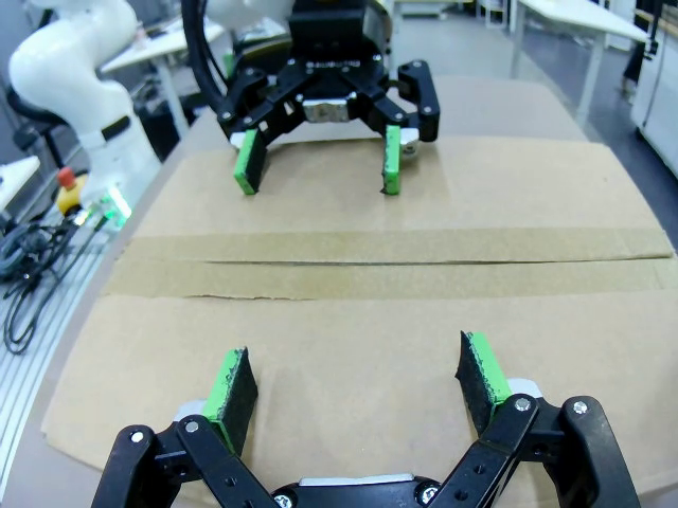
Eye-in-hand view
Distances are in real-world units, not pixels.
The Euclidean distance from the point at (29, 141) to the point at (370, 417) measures 2.674 m.
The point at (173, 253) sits 0.213 m from the camera.
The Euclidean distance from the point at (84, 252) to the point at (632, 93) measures 3.959 m.
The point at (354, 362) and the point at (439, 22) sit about 4.864 m from each other.
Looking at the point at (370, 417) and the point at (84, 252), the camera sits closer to the point at (370, 417).
